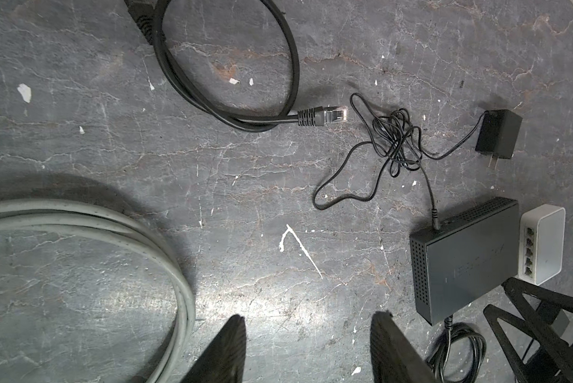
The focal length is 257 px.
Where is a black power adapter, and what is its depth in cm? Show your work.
Position in the image: (498, 133)
Edges: (490, 167), (504, 109)
Size in the image = √((504 - 490)² + (167 - 109)²) = 60 px
Physical size ≈ 7.3 cm
Depth = focal length · physical size / size in the image = 257 · 7.3 / 60 = 31.3 cm
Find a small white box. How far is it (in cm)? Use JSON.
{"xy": [542, 240], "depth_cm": 37.5}
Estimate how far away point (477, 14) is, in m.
0.29
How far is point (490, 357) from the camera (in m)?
0.41
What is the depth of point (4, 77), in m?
0.16
